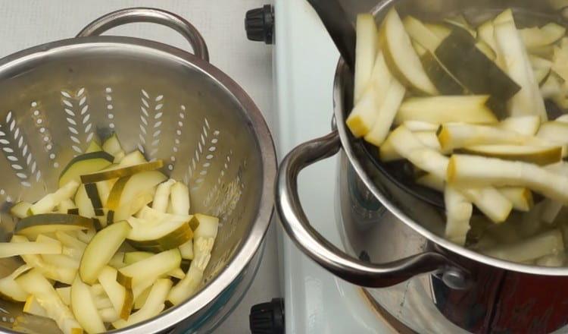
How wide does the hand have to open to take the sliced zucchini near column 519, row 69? I'd put it at 1.5 centimeters.
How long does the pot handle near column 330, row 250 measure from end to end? About 12.0 centimeters, I think.
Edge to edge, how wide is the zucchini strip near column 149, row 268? Something like 1.7 centimeters.
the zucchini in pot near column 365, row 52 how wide It measures about 1.3 centimeters.
